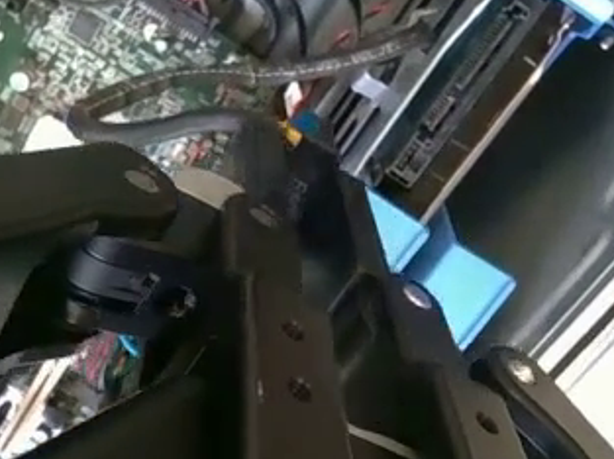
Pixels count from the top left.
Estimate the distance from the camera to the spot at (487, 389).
It's about 4.1 in away.

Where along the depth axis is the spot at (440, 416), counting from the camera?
Maybe 3.7 in.

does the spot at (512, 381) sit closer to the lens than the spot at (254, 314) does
no

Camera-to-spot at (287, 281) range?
It's 4.4 in away.

